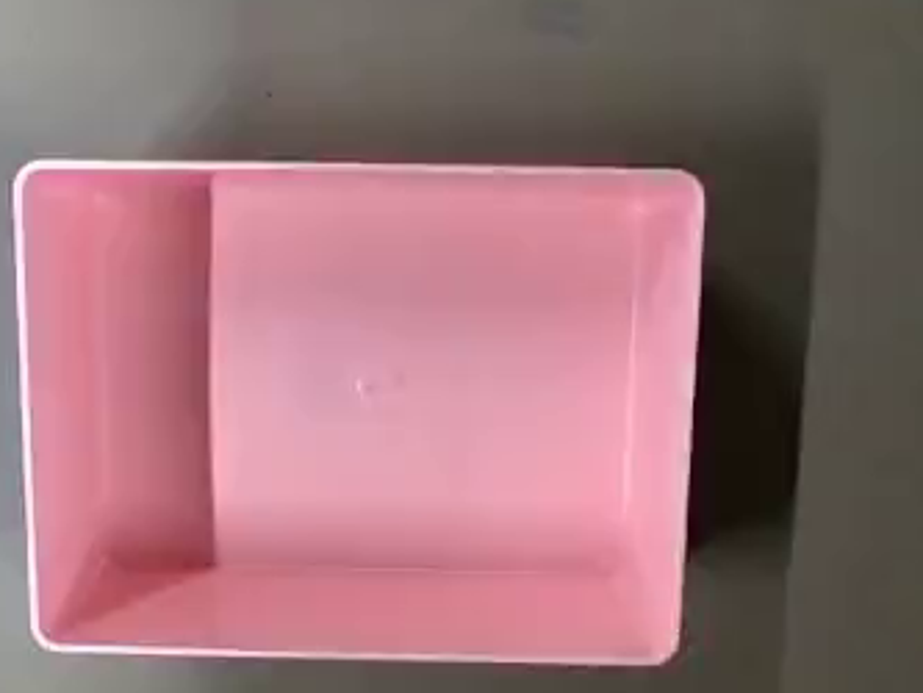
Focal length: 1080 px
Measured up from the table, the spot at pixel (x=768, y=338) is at 0mm.
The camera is 603mm above the table.
